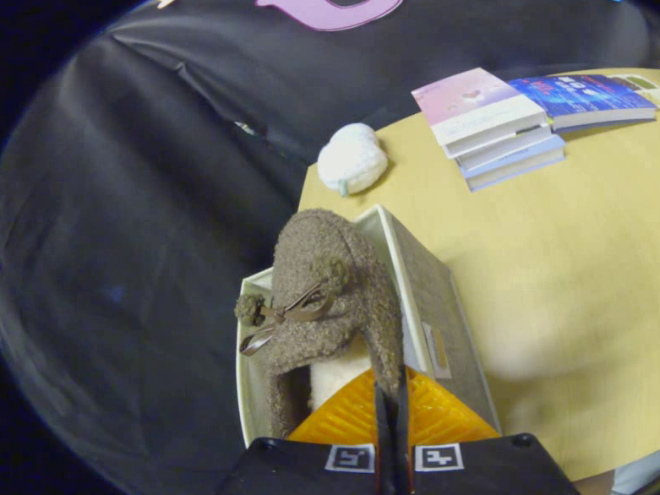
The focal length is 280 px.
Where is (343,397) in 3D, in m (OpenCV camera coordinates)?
(0.002, 0.075, 0.106)

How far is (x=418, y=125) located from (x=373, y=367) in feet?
2.06

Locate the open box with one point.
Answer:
(430, 307)

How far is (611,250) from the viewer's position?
200mm

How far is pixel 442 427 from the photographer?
7.3 cm

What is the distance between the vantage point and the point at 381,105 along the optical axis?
0.71 metres

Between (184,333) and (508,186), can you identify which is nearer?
(508,186)

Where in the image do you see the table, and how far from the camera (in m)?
(633, 273), 0.168 m

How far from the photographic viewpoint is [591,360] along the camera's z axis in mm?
167

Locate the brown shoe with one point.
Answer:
(325,289)

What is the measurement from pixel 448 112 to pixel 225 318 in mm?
632

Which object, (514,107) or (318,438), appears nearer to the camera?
(318,438)

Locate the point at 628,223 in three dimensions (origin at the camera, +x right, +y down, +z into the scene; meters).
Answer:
(0.363, -0.048, 0.192)

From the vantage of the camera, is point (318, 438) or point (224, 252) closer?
point (318, 438)

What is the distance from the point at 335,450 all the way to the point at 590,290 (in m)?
0.32

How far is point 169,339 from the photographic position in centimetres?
45.6

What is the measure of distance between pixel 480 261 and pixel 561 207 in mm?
149

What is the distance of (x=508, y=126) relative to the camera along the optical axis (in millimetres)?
289

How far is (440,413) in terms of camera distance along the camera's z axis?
0.08m

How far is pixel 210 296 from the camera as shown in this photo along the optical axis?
0.57 metres
